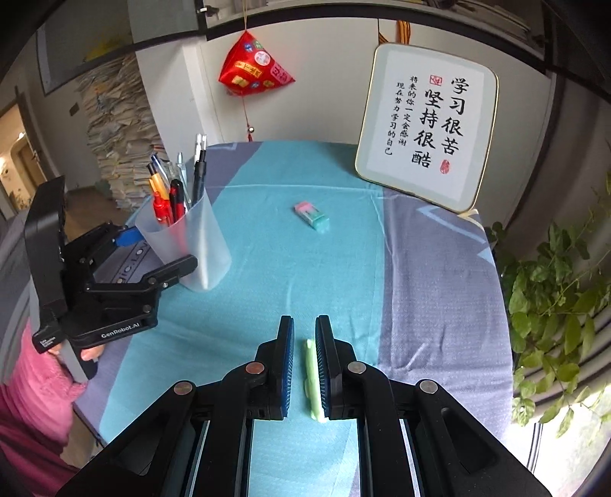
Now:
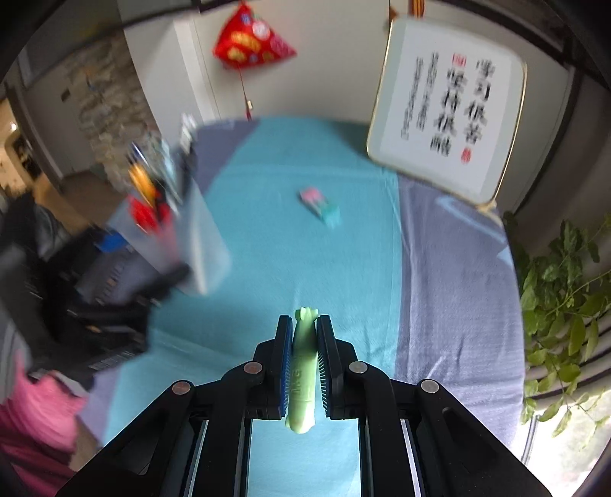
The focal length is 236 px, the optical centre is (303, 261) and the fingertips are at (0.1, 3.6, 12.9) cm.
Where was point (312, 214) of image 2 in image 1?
[305, 223]
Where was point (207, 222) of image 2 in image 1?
[214, 225]
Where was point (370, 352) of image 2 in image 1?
[355, 338]
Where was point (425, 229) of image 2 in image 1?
[406, 233]
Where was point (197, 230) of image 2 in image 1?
[206, 230]
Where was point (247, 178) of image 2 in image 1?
[248, 192]
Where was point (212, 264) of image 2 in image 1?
[215, 263]
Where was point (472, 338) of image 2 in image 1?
[455, 327]
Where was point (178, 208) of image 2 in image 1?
[189, 210]
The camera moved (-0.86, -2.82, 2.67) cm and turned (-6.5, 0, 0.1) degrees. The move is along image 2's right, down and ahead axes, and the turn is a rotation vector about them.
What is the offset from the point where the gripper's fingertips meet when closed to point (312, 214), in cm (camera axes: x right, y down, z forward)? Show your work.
In image 1: (305, 223)
Lens distortion: small
With the camera's turn undone = (305, 223) rotated by (6.5, 0, -0.1) degrees = (305, 195)
Shift in y = 195 - 214 = -19 px
Pixels from centre = 195 - 261 = -66 px
Depth = (focal length × move down - pixels from centre × move ahead) / shift = (236 × (-2.82) - (-66) × 2.67) / (-19) = (-665.52 - (-176.22)) / (-19) = -489.3 / (-19) = 25.8 cm
Right of the camera = (x - centre x) × depth / focal length = (312 - 303) × 25.8 / 236 = 1.0 cm
Down from the camera = (y - centre y) × depth / focal length = (214 - 261) × 25.8 / 236 = -5.1 cm
From the fingertips = (right, down, depth) - fingertips = (1.0, -5.1, 25.8) - (0.1, 3.6, 12.9) = (0.9, -8.7, 12.9) cm
Between the fingers? no
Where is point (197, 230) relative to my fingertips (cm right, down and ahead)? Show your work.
In image 1: (206, 230)
Lens distortion: small
With the camera's turn undone = (206, 230) rotated by (6.5, 0, -0.1) degrees = (204, 202)
Shift in y = 202 - 230 = -28 px
Pixels from centre = 202 - 261 = -59 px
Depth = (focal length × move down - pixels from centre × move ahead) / shift = (236 × (-2.82) - (-59) × 2.67) / (-28) = (-665.52 - (-157.53)) / (-28) = -507.99 / (-28) = 18.1 cm
Right of the camera ≈ -8.9 cm
Down from the camera ≈ -2.5 cm
From the fingertips = (right, down, depth) - fingertips = (-8.9, -2.5, 18.1) - (0.1, 3.6, 12.9) = (-9.0, -6.1, 5.2) cm
Between the fingers? no
